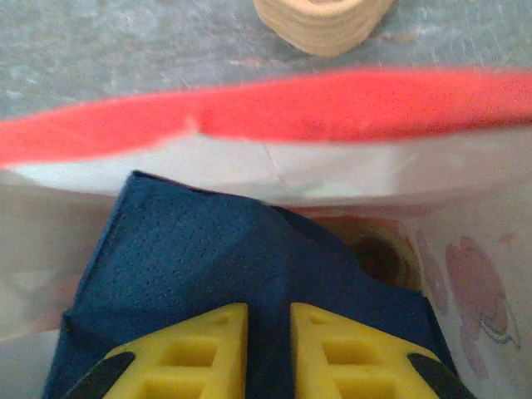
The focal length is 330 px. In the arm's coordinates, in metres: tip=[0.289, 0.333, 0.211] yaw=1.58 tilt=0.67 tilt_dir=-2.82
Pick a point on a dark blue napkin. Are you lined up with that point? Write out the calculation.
Dark blue napkin: at (209, 249)
Spot straight below the gripper: (270, 319)
Error right in the image ≈ -0.015 m
Error up in the image ≈ 0.020 m
Image right, in the arm's axes = (cos(yaw), sin(yaw)) = (cos(1.58), sin(1.58)) = (-0.009, 1.000)
Image up, in the arm's axes = (-sin(yaw), cos(yaw)) = (-1.000, -0.009)
Move = error right × image right + error up × image up = -0.015 × (-0.009, 1.000) + 0.020 × (-1.000, -0.009) = (-0.020, -0.015) m
Goal = tip + move = (0.289, 0.333) + (-0.020, -0.015) = (0.269, 0.318) m
Distance to move = √((-0.020)² + (-0.015)²) = 0.025 m
Lined up (within 0.02 m)? 0.025 ≥ 0.02, so no
